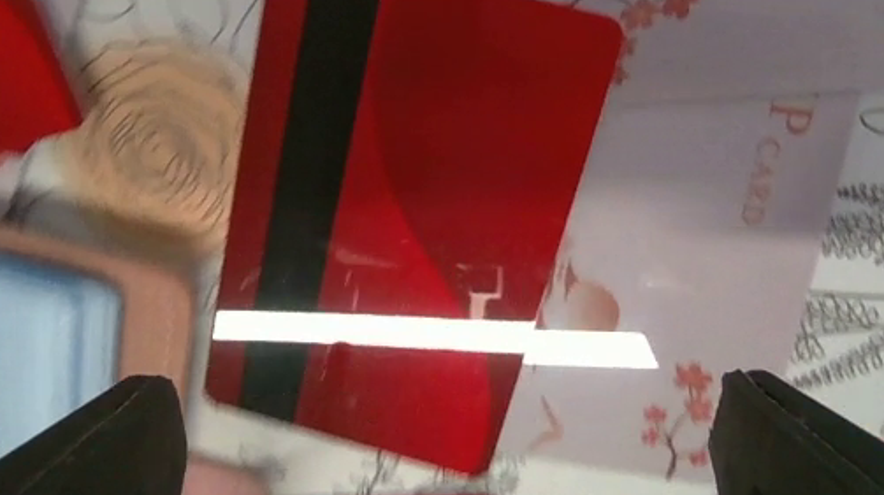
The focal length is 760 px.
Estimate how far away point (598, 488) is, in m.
0.13
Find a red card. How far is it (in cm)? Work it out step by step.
Location: (429, 79)
Edge pixels: (240, 168), (556, 250)
Span in pixels = sqrt((556 - 240)^2 + (250 - 168)^2) = 326 px
True span ≈ 5.3 cm
Distance from the camera = focal length * true span / span in pixels = 760 * 5.3 / 326 = 12.4 cm
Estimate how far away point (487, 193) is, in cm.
12.1
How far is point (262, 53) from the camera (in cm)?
11.8
